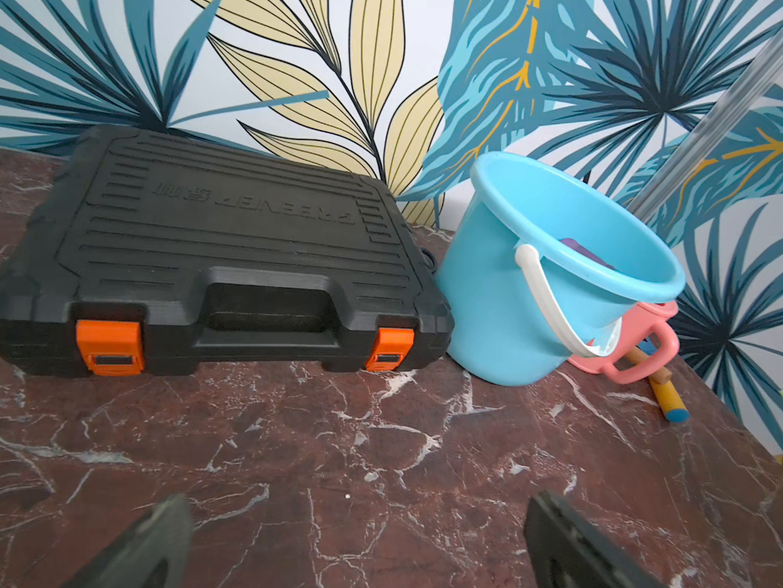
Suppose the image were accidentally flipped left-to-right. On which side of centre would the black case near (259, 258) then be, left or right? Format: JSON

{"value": "right"}

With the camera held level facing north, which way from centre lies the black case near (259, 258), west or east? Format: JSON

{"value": "west"}

